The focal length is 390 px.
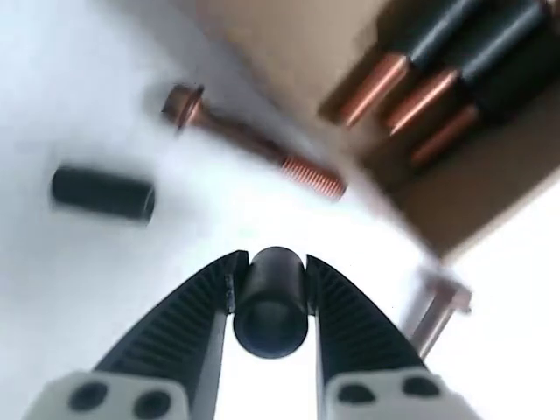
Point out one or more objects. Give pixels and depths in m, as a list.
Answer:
- bolt [253, 145]: 0.156 m
- black sleeve [269, 303]: 0.115 m

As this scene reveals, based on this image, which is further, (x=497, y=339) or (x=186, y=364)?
(x=497, y=339)

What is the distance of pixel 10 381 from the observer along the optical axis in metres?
0.179

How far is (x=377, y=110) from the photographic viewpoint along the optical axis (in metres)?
0.165

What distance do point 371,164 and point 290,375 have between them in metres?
0.109

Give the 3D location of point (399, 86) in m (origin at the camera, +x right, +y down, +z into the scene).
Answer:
(0.046, -0.051, 0.162)

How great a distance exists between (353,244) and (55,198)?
0.123 metres

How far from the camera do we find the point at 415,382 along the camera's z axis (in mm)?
78

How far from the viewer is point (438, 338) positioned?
0.632 ft

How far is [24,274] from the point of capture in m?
0.165

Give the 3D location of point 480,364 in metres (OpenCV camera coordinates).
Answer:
(0.098, 0.078, 0.200)

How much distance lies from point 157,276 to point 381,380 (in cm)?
12.1

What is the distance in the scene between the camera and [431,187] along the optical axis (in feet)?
0.528

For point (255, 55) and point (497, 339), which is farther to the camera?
point (497, 339)

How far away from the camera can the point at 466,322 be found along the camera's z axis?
0.634 ft

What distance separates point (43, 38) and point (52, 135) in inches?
1.38

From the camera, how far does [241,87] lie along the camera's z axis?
6.10 inches
